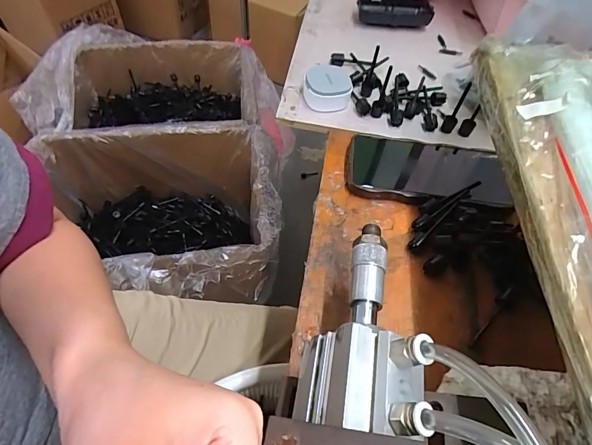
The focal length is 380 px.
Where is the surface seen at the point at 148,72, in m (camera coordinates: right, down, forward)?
(-0.395, -0.398, 1.004)

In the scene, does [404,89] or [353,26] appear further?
[353,26]

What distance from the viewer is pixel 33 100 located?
763 millimetres

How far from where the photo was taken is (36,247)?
0.267 m

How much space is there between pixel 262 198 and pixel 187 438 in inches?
21.98

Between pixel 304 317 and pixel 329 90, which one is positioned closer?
pixel 304 317

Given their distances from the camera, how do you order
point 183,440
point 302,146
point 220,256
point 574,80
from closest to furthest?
point 183,440
point 574,80
point 220,256
point 302,146

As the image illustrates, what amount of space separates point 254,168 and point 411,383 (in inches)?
23.99

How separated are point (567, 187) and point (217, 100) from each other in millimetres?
946

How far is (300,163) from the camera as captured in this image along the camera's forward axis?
1.319 meters

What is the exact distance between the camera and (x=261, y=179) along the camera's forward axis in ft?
2.337

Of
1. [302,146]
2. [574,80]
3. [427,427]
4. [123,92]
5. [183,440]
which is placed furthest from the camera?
[302,146]

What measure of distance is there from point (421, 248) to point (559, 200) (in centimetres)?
14.1

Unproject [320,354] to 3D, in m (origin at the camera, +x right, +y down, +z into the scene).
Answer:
(0.014, 0.077, 0.219)

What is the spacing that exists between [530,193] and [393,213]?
0.158m

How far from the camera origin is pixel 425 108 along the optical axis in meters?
0.449

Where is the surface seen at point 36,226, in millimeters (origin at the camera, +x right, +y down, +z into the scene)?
(-186, 3, 269)

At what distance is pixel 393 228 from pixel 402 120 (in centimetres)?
14.9

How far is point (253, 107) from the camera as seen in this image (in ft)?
2.736

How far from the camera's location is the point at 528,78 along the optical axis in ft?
0.829

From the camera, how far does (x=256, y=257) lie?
0.624 meters

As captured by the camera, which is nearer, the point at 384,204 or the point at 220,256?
the point at 384,204

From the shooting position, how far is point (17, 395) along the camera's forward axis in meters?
0.288
